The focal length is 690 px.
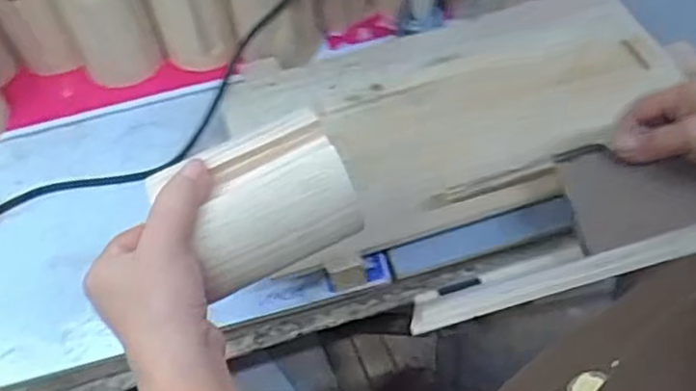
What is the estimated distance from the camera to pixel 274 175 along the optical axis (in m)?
0.366

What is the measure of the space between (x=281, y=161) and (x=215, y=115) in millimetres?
288

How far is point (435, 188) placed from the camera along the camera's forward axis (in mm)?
547

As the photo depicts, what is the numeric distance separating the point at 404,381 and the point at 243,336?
685mm

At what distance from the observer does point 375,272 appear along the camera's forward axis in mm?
542

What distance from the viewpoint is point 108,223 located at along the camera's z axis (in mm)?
586

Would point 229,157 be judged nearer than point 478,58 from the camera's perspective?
Yes

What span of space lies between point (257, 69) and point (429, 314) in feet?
0.949

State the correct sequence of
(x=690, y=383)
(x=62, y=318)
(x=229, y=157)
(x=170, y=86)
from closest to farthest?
1. (x=690, y=383)
2. (x=229, y=157)
3. (x=62, y=318)
4. (x=170, y=86)

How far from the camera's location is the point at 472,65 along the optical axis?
631 millimetres

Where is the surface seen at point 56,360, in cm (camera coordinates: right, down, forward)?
(-21.6, 12.3, 51.3)

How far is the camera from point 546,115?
0.595m

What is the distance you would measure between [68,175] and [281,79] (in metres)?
0.207

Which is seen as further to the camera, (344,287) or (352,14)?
(352,14)

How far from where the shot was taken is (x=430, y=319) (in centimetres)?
49.1

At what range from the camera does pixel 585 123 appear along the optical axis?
0.584 meters

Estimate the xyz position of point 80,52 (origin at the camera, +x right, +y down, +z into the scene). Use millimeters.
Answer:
(-262, -140, 676)

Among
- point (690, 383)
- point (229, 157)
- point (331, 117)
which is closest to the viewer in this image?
point (690, 383)

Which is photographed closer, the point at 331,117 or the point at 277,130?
the point at 277,130

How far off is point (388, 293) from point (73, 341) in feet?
0.806

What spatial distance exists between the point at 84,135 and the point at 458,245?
360 mm

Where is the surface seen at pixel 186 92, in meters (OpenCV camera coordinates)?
(-0.158, -0.100, 0.676)

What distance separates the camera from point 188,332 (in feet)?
1.089
